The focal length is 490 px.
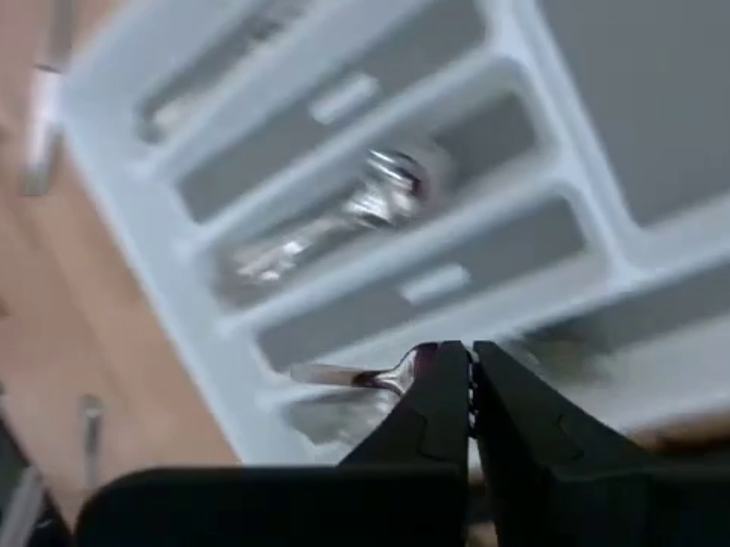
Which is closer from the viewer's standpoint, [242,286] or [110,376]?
[242,286]

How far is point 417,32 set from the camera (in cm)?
25.9

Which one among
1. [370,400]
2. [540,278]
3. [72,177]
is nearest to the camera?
[540,278]

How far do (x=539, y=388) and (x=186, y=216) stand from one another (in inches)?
12.51

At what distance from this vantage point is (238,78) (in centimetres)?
27.4

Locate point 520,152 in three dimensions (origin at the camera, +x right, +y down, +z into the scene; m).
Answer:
(0.081, -0.063, 0.250)

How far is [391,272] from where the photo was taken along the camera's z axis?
29.9cm

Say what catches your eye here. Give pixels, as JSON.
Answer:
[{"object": "fork", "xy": [359, 376]}]

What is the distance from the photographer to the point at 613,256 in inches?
8.07

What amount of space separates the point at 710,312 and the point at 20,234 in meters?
0.51

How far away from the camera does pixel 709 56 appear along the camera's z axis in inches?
8.07

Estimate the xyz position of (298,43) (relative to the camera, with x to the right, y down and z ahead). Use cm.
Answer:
(-3.4, -12.0, 26.1)

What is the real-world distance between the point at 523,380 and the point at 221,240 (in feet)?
0.95

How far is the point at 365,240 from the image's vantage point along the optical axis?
10.87 inches

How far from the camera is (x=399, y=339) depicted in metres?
0.31

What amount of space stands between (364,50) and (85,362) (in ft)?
1.19

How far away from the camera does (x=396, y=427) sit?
0.219ft

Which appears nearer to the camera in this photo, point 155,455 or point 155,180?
point 155,180
